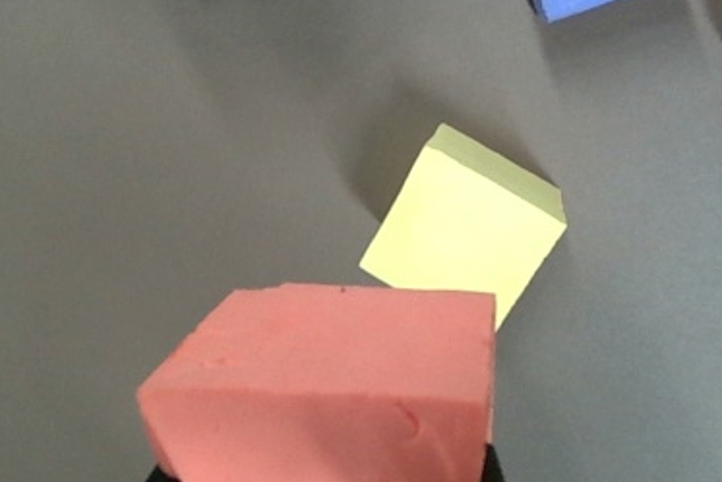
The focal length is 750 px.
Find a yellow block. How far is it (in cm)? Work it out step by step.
Location: (475, 221)
Opposite edges: (399, 194), (535, 271)
Apparent span = √((535 − 399)² + (271 − 194)²) = 156 px
True span ≈ 6.3 cm
Distance from the camera = focal length × true span ÷ apparent span = 750 × 6.3 ÷ 156 = 30.3 cm
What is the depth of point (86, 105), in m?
0.377
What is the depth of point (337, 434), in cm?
12.7
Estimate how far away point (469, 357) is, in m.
0.140
